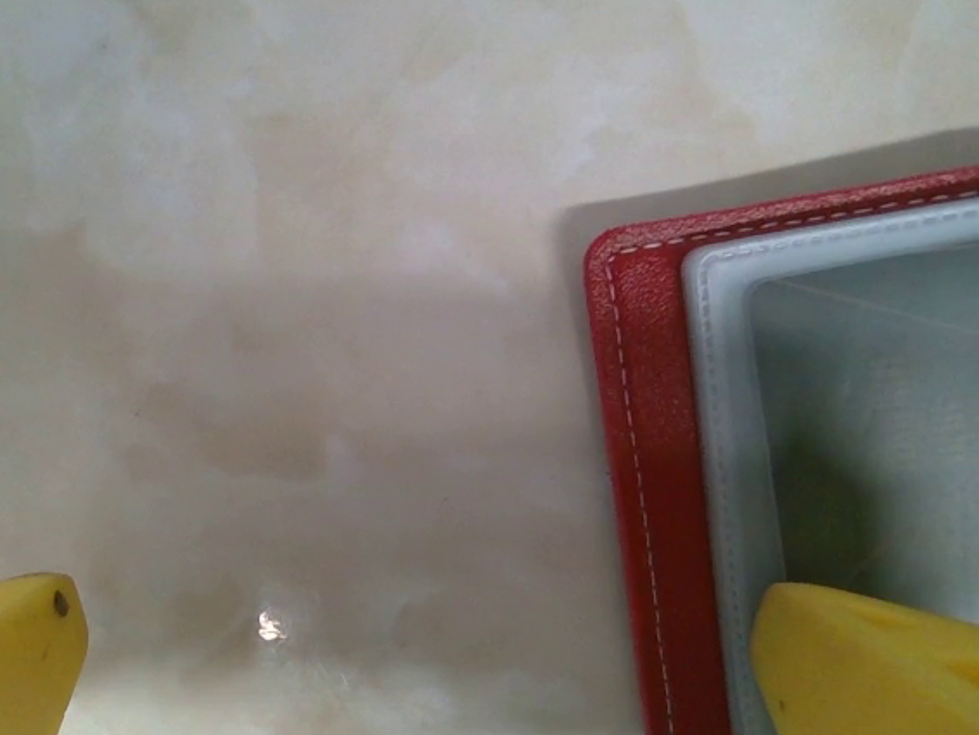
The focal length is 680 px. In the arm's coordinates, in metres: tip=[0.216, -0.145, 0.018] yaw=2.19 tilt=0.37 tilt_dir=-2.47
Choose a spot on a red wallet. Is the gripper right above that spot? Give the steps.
Red wallet: at (635, 282)
Where the gripper would land: (421, 585)
Gap right in the picture ≈ 0.029 m
Gap up in the picture ≈ 0.046 m
Picture right, in the arm's axes = (cos(yaw), sin(yaw)) = (cos(2.19), sin(2.19)) = (-0.580, 0.814)
Picture up, in the arm's axes = (-sin(yaw), cos(yaw)) = (-0.814, -0.580)
Move = gap right × picture right + gap up × picture up = 0.029 × (-0.580, 0.814) + 0.046 × (-0.814, -0.580) = (-0.054, -0.003) m
Goal = tip + move = (0.216, -0.145) + (-0.054, -0.003) = (0.162, -0.148) m
Distance to move = √((-0.054)² + (-0.003)²) = 0.054 m
Lined up (within 0.02 m)? 0.054 ≥ 0.02, so no
